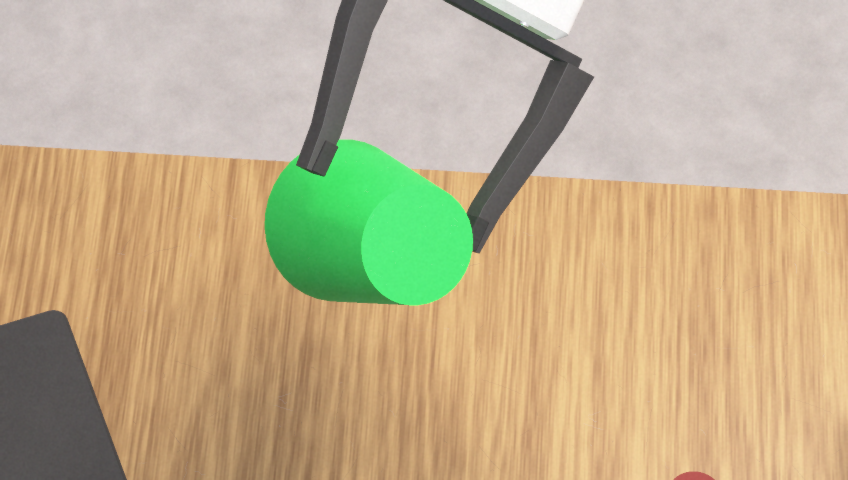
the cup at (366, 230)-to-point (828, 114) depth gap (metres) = 1.69
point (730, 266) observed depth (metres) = 1.82
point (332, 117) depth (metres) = 1.42
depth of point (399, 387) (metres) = 1.77
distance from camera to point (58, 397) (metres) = 1.75
